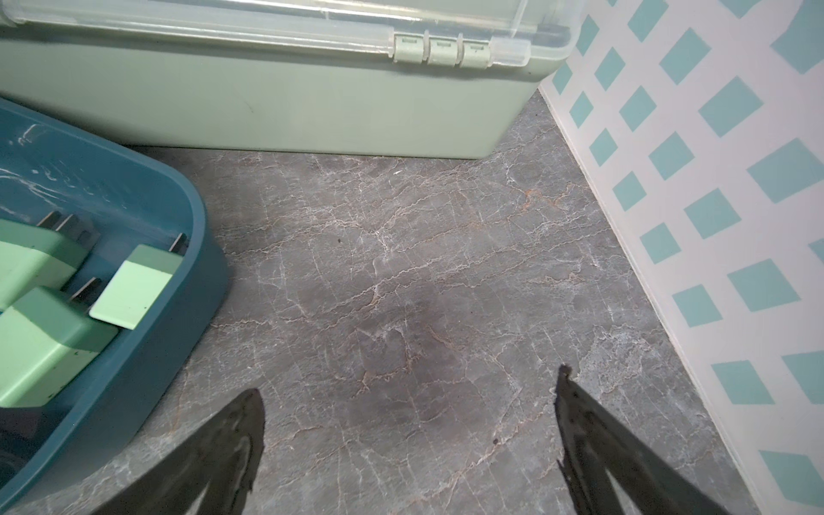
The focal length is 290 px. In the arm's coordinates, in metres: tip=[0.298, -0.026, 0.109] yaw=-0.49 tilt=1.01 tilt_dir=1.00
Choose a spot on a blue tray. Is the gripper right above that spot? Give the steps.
Blue tray: pixel (202, 231)
Going straight down, the gripper lands at: (387, 427)
Gap right in the picture: about -0.105 m
Gap up in the picture: about 0.080 m
Picture right, in the arm's axes = (cos(yaw), sin(yaw)) = (cos(-0.49), sin(-0.49)) = (0.882, -0.471)
Picture up, in the arm's axes = (-sin(yaw), cos(yaw)) = (0.471, 0.882)
Move = gap right * picture right + gap up * picture up = -0.105 * (0.882, -0.471) + 0.080 * (0.471, 0.882) = (-0.055, 0.120) m
Target = tip + move = (0.298, -0.026) + (-0.055, 0.120) = (0.243, 0.094) m
Distance to move = sqrt((-0.055)^2 + 0.120^2) = 0.132 m
Lined up (within 0.02 m)? 0.132 >= 0.02, so no
